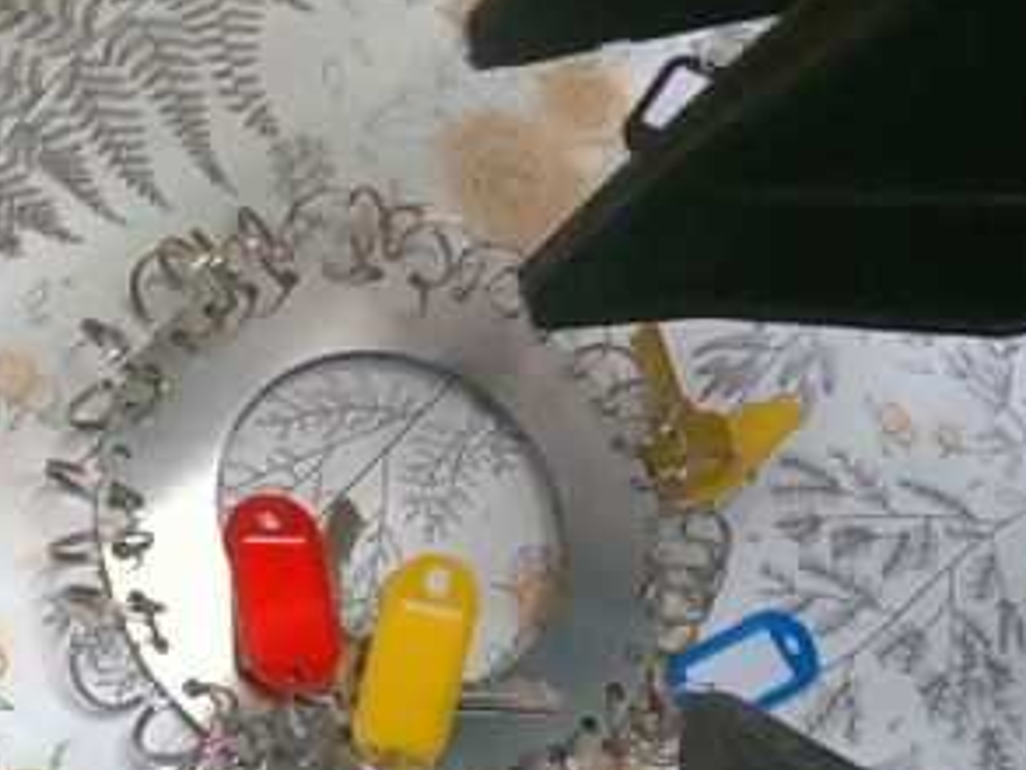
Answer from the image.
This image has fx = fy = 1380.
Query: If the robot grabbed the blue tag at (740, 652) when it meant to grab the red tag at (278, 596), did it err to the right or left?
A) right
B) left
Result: A
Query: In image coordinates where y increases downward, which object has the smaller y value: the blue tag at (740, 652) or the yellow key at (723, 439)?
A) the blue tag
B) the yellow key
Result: B
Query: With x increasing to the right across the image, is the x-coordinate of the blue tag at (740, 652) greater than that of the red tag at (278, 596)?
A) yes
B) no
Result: A
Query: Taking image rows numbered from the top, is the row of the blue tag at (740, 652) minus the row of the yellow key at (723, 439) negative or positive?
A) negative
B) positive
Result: B
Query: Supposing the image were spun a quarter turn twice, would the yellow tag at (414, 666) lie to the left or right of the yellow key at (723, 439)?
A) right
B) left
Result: A
